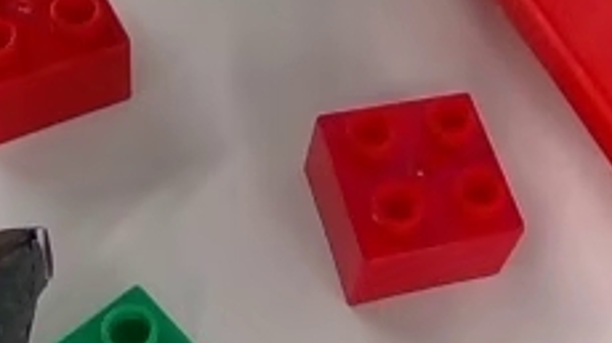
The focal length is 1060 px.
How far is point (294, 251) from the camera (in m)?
0.206
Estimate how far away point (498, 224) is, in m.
0.196
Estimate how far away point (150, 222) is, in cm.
20.5
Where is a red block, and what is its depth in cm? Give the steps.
Position in the image: (411, 190)
Edges: (394, 105), (434, 287)
Apparent span = √((434 − 394)² + (287 − 105)²) = 186 px
True span ≈ 3.6 cm
Distance = focal length × true span / apparent span = 1060 × 3.6 / 186 = 20.5 cm
